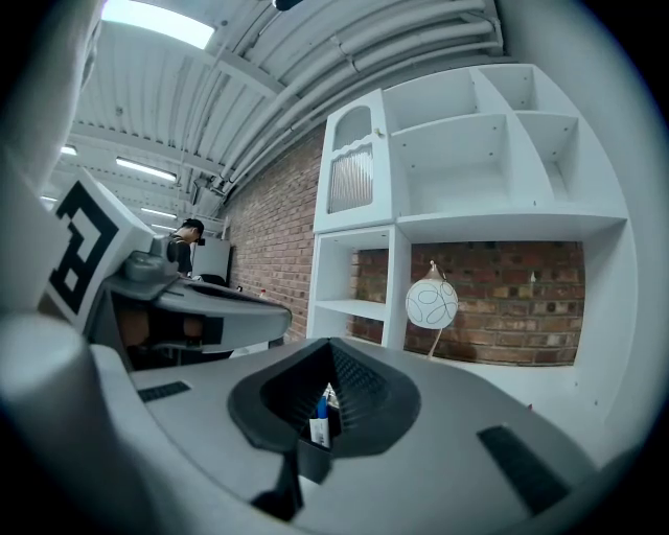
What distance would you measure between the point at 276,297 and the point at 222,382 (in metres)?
1.31

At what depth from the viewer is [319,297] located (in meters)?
0.56

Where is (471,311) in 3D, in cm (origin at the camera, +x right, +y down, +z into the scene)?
(52.1, 19.0, 46.2)

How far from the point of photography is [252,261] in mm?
1648

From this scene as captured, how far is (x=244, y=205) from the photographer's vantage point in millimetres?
2177

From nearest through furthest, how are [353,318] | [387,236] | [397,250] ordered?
[397,250], [387,236], [353,318]

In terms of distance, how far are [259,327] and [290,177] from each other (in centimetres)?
159.0

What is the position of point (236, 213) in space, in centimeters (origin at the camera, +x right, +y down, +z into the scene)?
(-163.0, -81.0, 237.2)

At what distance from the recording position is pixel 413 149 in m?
0.47

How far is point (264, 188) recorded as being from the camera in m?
1.75

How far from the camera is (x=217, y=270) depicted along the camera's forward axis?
6.333 ft

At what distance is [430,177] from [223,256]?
8.159ft

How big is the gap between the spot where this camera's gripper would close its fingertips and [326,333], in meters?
0.54

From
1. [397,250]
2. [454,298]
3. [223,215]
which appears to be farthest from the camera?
[223,215]

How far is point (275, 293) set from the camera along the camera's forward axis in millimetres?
1264

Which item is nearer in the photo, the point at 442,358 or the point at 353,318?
the point at 442,358

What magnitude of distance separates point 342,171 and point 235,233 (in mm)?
2285

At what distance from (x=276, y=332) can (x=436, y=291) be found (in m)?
0.35

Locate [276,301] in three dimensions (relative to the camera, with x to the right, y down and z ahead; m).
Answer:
(-0.467, 0.332, 1.241)

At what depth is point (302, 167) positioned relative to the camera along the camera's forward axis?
4.202 feet

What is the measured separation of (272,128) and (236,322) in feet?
6.31

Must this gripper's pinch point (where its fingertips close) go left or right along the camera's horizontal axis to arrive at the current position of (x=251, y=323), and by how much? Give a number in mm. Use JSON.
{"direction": "left", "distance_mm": 51}

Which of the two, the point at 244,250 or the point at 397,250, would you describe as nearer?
the point at 397,250

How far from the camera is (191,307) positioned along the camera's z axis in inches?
2.82

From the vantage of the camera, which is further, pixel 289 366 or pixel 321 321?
pixel 321 321

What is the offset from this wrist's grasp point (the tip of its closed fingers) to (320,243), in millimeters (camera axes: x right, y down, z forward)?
(-39, -117, 463)

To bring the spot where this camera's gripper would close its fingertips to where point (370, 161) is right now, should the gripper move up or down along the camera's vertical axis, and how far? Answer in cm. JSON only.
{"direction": "up", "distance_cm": 38.1}
